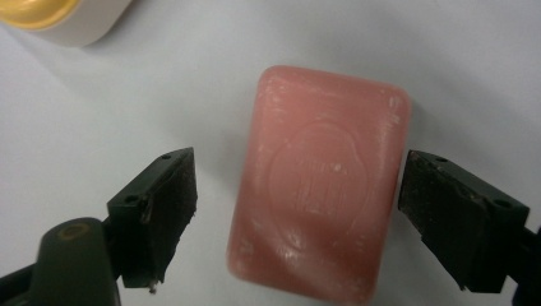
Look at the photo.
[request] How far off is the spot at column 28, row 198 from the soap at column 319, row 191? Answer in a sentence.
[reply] They're about 14.5 cm apart.
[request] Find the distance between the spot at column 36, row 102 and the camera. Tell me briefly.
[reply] Approximately 13.7 cm.
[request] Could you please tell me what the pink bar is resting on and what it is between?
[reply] The pink bar is on a white surface, between the two black gripper fingers.
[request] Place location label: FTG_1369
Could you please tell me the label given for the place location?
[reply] FTG_1369
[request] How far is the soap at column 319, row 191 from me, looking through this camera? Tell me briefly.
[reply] Around 9.1 cm.
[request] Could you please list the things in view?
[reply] Pink soap bar, black gripper fingers, white and yellow object, white surface
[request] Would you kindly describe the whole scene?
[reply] A pink bar with rounded corners and an oval mark lies on a plain white surface. Black gripper fingers are on either side of it. Part of a white object with a shiny yellow top shows in the upper left corner.
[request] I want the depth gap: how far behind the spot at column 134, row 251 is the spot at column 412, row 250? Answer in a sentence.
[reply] The spot at column 412, row 250 is farther by 5.1 cm.
